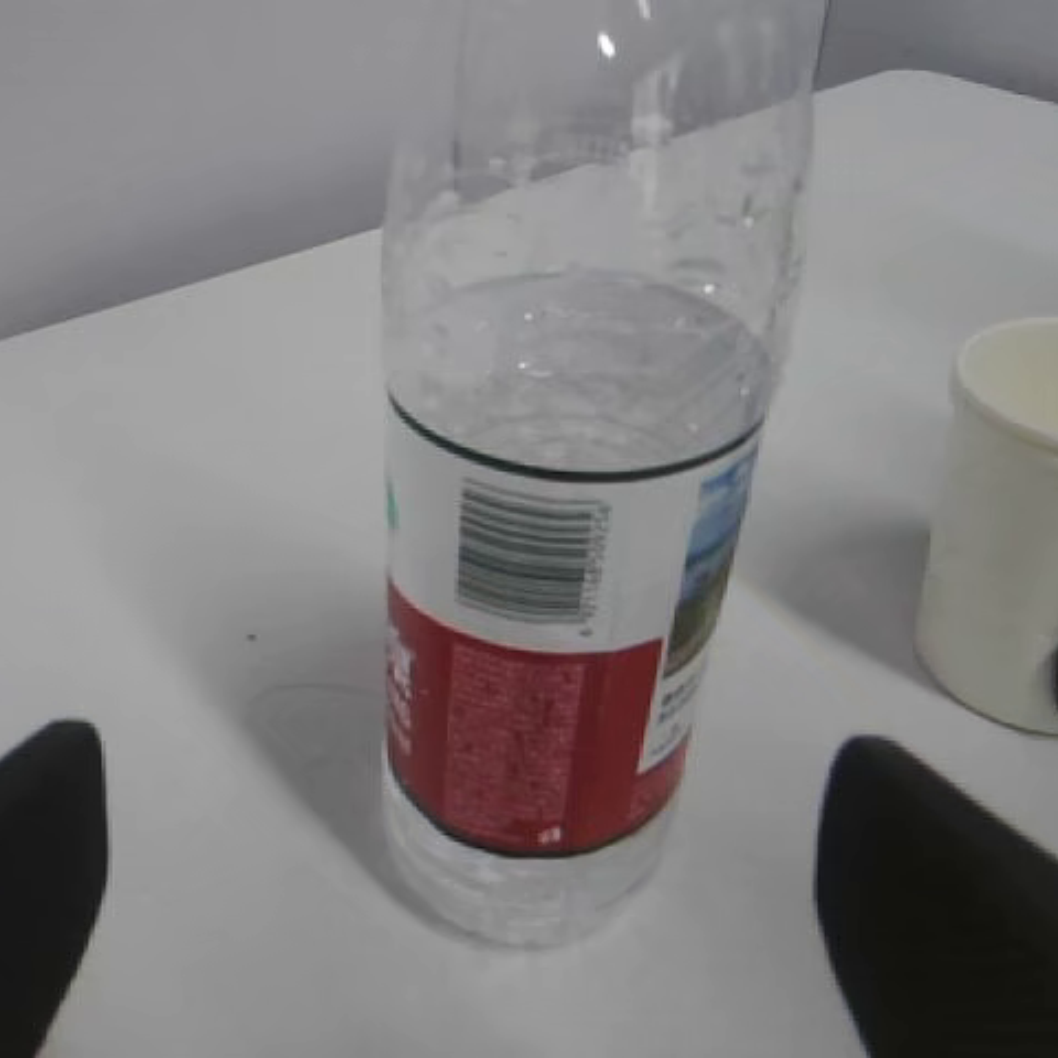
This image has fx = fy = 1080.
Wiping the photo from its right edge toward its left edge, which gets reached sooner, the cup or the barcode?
The cup.
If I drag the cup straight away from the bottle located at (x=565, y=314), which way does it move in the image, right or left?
Right.
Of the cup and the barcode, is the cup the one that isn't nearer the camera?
Yes.
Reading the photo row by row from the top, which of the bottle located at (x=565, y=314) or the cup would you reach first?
The bottle.
